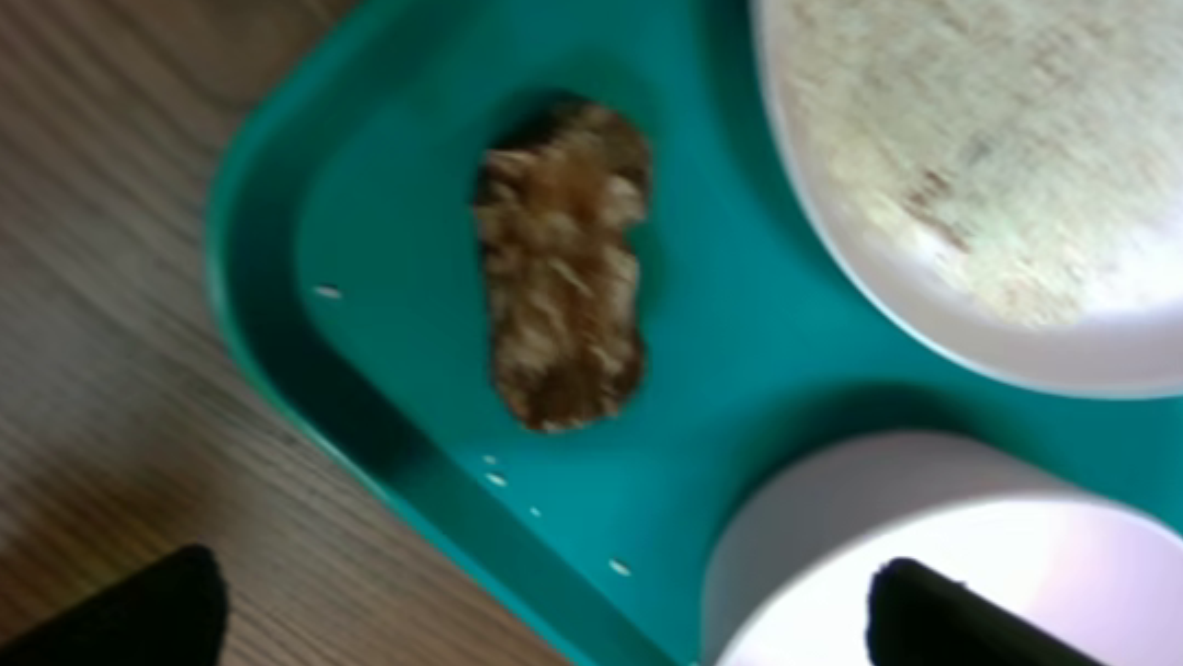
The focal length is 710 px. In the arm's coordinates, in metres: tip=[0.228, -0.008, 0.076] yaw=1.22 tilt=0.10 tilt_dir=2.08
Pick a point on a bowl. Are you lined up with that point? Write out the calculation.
Bowl: pixel (921, 496)
Where the gripper would land: (528, 399)
Offset right in the image ≈ 0.080 m
Offset up in the image ≈ -0.019 m
Image right, in the arm's axes = (cos(yaw), sin(yaw)) = (cos(1.22), sin(1.22)) = (0.344, 0.939)
Image up, in the arm's axes = (-sin(yaw), cos(yaw)) = (-0.939, 0.344)
Move = offset right · image right + offset up · image up = 0.080 · (0.344, 0.939) + (-0.019) · (-0.939, 0.344) = (0.045, 0.069) m
Goal = tip + move = (0.228, -0.008) + (0.045, 0.069) = (0.273, 0.061) m
Distance to move = √(0.045² + 0.069²) = 0.082 m
Lined up (within 0.02 m)? 0.082 ≥ 0.02, so no
